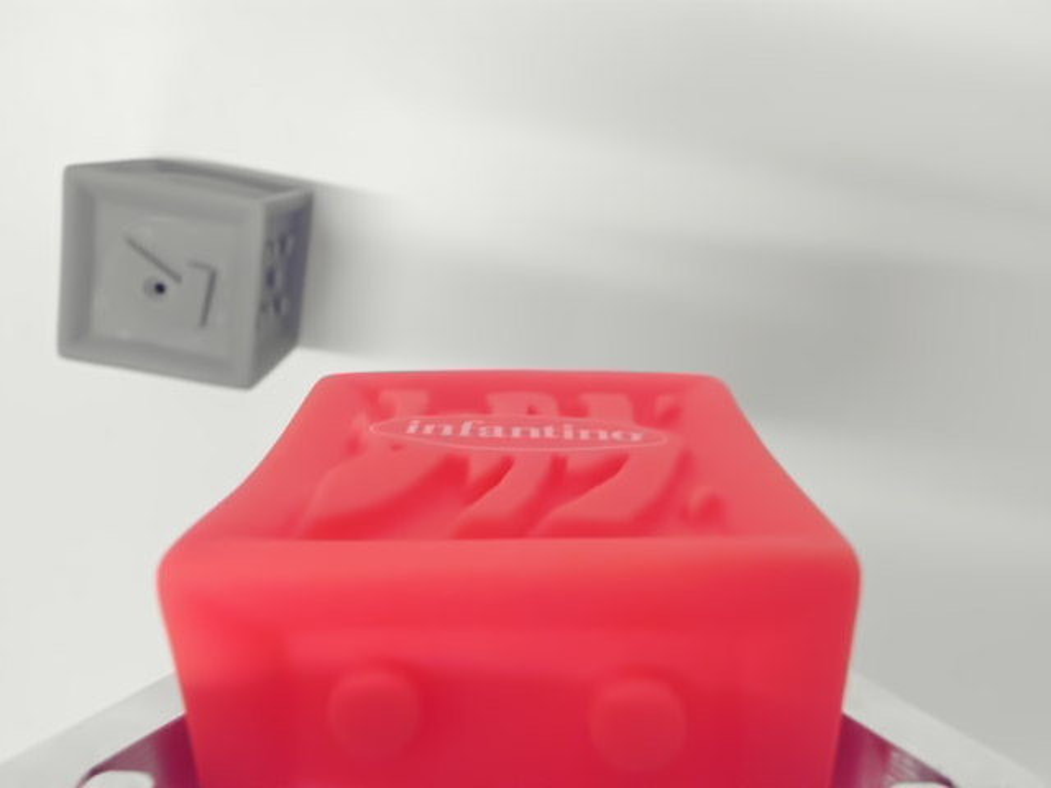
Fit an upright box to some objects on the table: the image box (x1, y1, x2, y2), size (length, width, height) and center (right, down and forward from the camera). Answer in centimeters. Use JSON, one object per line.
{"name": "gray rubber block", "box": [59, 159, 312, 387], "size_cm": [5.6, 5.5, 5.0], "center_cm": [-9.9, -3.9, 25.6]}

